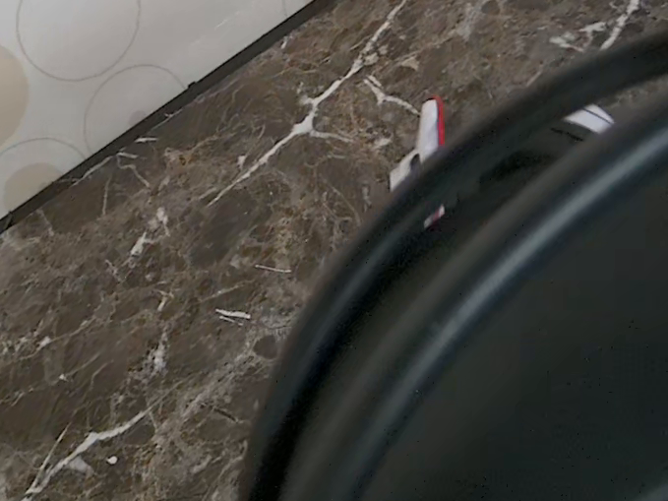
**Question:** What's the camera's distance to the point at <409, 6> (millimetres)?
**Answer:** Somewhere near 581 millimetres.

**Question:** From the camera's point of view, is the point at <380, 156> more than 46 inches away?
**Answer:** no

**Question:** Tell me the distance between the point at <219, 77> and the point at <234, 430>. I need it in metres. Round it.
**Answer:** I'd say 0.31 metres.

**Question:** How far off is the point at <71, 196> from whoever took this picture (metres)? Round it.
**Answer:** Roughly 0.54 metres from the viewpoint.

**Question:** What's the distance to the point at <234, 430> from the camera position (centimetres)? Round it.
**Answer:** About 43 centimetres from the camera.

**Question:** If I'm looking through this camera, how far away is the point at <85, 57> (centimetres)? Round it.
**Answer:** 53 centimetres or so.

